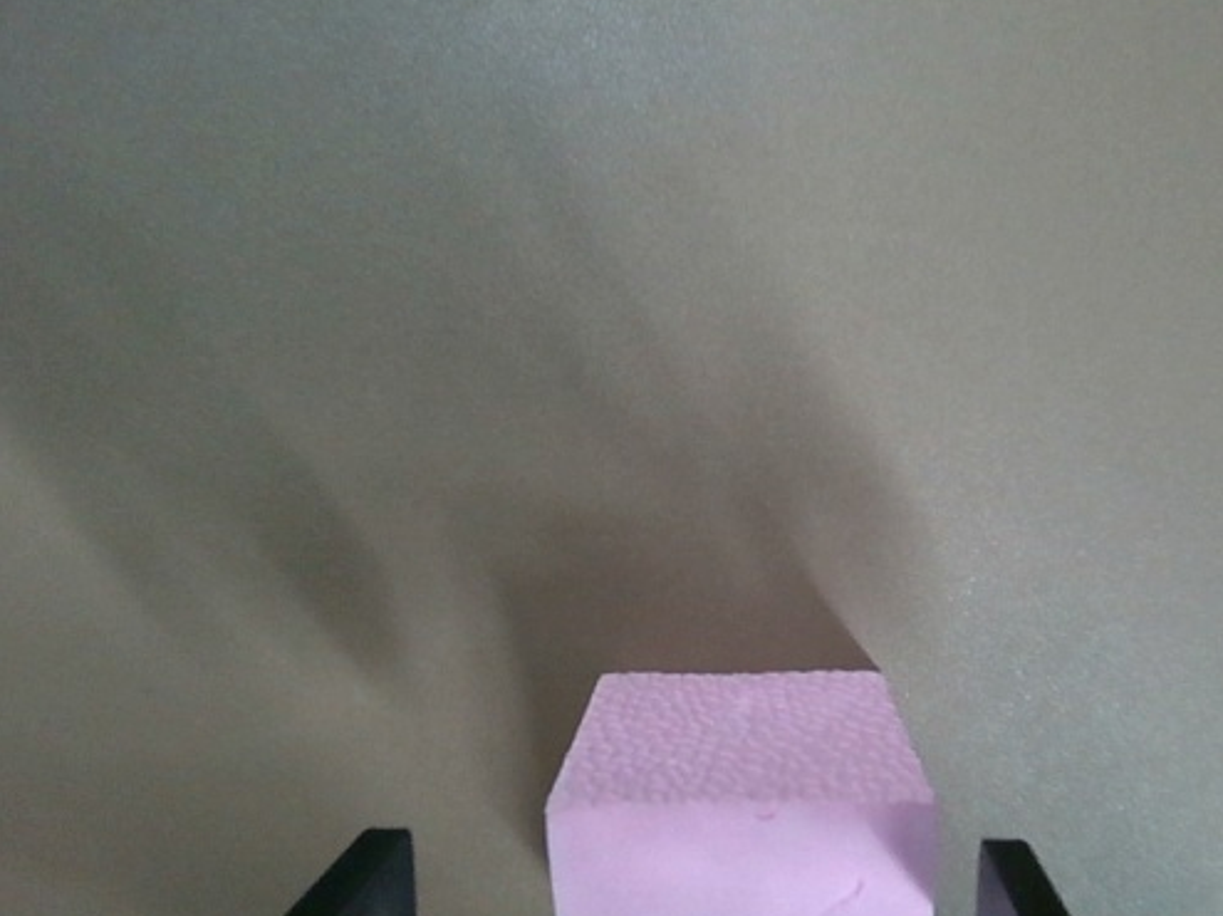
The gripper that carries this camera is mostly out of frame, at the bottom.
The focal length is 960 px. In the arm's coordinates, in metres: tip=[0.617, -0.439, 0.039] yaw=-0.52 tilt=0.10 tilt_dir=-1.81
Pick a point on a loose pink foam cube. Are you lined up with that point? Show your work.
Loose pink foam cube: pixel (738, 887)
Going straight down, the gripper lands at: (697, 888)
Offset right in the image: about 0.008 m
Offset up in the image: about 0.009 m
Image right, in the arm's axes = (cos(yaw), sin(yaw)) = (cos(-0.52), sin(-0.52)) = (0.868, -0.497)
Image up, in the arm's axes = (-sin(yaw), cos(yaw)) = (0.497, 0.868)
Move = offset right * image right + offset up * image up = 0.008 * (0.868, -0.497) + 0.009 * (0.497, 0.868) = (0.011, 0.004) m
New position = tip + move = (0.617, -0.439) + (0.011, 0.004) = (0.628, -0.435) m
Length of the move = sqrt(0.011^2 + 0.004^2) = 0.012 m
Lined up (within 0.02 m)? 0.012 < 0.02, so yes
